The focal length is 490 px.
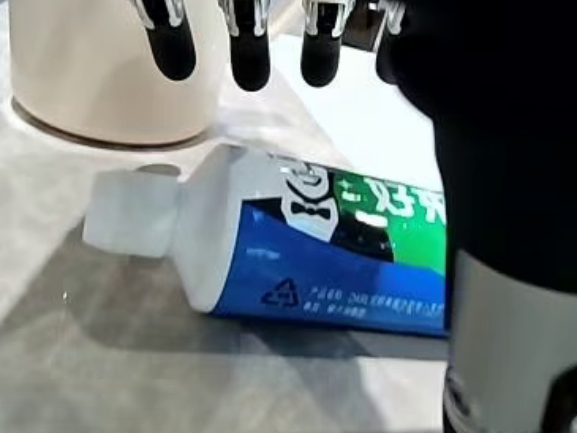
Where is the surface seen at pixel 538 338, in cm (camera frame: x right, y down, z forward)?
(3.6, 1.7, 7.0)

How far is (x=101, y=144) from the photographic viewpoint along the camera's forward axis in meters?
0.194

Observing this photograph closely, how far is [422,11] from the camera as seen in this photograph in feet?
0.191

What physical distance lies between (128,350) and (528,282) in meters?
0.084

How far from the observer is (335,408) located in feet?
0.370

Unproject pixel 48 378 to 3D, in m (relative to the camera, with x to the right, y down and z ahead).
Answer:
(-0.047, 0.032, 0.102)

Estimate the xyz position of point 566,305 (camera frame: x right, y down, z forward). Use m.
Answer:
(0.038, 0.012, 0.066)

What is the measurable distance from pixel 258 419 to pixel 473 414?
0.145 ft

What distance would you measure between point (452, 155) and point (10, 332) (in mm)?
97

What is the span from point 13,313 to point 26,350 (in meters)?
0.011

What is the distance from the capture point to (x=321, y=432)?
107 millimetres

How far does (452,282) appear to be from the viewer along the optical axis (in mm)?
79

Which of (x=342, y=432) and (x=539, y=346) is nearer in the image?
(x=539, y=346)

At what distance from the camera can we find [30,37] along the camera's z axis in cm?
17.8

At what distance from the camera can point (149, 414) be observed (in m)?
0.101

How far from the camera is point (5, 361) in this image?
0.103 m

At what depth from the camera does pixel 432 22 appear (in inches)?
2.28

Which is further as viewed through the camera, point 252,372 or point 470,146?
point 252,372
